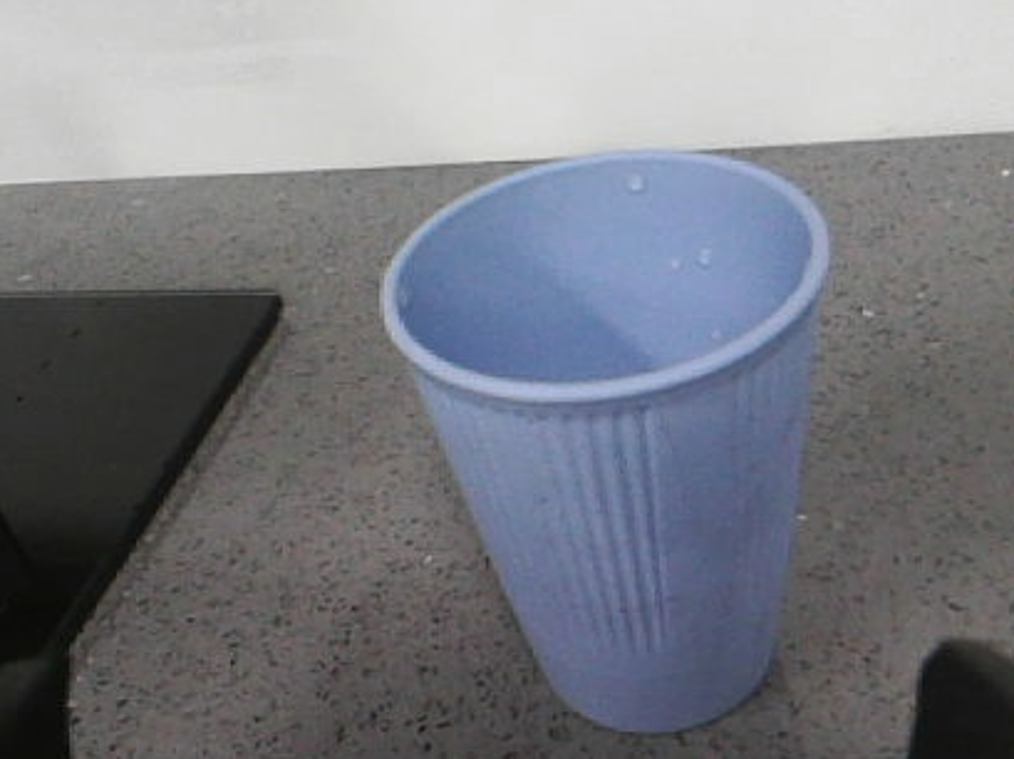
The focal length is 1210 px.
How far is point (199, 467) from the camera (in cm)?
37.4
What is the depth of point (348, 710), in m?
0.287
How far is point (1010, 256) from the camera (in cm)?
38.5
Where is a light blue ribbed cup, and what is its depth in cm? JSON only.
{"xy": [618, 460], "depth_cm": 19.9}
